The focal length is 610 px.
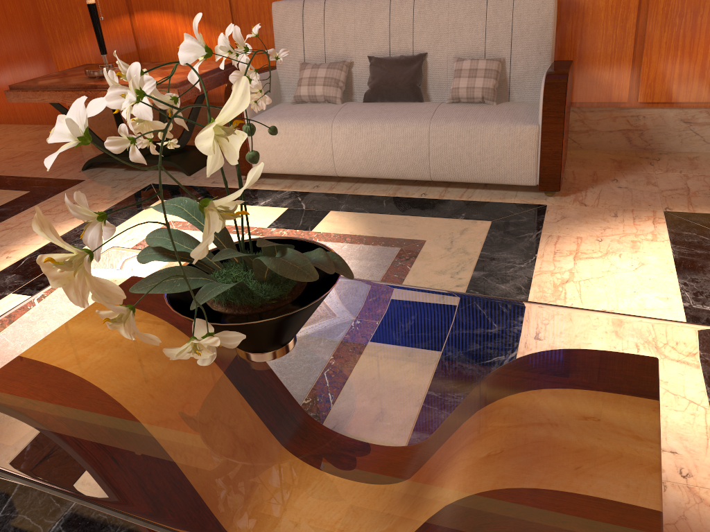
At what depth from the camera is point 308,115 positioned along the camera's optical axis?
334cm

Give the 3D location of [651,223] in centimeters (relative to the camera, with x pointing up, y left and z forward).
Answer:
(8, -129, 267)

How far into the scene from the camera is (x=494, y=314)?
1260 millimetres

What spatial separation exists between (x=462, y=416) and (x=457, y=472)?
12cm

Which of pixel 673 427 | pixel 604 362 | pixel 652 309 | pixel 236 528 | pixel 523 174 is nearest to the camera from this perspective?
pixel 236 528

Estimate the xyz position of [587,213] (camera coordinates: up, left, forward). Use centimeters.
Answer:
(13, -107, 282)

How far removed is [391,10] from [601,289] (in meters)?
1.94

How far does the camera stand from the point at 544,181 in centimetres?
296

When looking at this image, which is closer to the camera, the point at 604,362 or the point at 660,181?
the point at 604,362

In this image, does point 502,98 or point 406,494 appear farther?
point 502,98

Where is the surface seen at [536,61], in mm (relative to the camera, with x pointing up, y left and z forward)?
(921, -929, 3149)

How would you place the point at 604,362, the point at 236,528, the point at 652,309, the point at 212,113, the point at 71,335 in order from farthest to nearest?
1. the point at 212,113
2. the point at 652,309
3. the point at 71,335
4. the point at 604,362
5. the point at 236,528

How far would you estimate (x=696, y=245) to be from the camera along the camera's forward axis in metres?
2.46

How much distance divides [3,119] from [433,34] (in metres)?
4.24

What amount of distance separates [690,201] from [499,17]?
1.29 m

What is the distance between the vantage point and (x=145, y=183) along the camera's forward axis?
12.2ft

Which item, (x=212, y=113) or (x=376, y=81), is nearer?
(x=376, y=81)

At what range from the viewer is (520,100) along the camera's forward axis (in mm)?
3226

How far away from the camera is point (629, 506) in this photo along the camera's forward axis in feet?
2.69

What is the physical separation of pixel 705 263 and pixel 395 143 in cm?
150

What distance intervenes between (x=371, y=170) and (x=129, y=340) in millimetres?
2134

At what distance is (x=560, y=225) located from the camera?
2.72 m

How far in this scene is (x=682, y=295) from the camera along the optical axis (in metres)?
2.14
